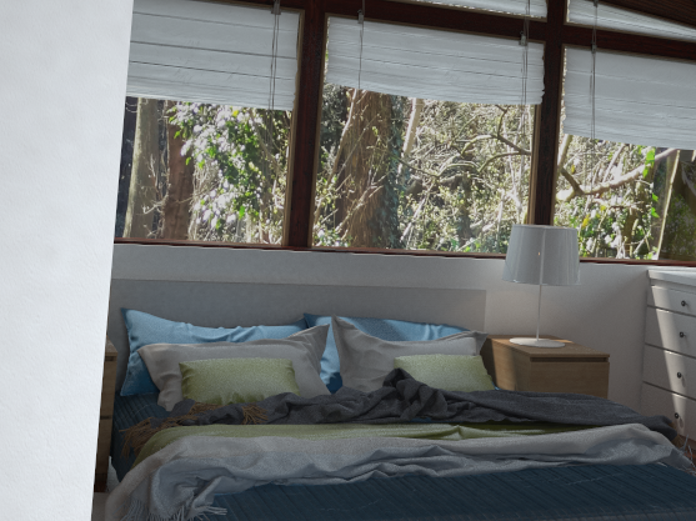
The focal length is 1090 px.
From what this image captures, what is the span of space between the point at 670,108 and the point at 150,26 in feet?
9.63

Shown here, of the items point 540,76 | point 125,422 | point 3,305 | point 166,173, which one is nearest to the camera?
point 3,305

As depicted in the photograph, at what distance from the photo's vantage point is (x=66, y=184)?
0.57 m

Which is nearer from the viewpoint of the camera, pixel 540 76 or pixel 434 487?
pixel 434 487

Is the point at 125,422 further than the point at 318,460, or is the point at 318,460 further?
the point at 125,422

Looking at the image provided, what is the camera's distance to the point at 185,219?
5362mm

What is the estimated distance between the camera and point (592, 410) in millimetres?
4277

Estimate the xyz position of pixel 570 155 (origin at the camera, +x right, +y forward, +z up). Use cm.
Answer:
(123, 595, 58)

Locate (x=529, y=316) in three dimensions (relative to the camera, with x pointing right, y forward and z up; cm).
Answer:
(97, 581, -30)

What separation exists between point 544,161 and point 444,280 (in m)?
0.90

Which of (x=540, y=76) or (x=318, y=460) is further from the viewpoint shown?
(x=540, y=76)

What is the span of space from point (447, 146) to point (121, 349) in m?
1.93

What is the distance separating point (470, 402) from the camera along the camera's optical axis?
423cm

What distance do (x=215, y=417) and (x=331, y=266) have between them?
1.53 m

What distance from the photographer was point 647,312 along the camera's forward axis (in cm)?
599

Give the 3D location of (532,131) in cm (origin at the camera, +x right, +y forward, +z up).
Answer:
(101, 587, 70)

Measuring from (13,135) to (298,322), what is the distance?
187 inches

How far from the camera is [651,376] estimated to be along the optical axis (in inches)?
234

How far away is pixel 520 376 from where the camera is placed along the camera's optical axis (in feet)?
17.1

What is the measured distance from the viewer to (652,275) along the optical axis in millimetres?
5949

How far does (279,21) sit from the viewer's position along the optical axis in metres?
5.37

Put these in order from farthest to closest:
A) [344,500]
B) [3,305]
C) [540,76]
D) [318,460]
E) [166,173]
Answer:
1. [540,76]
2. [166,173]
3. [318,460]
4. [344,500]
5. [3,305]

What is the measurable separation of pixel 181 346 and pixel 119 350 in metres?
0.49
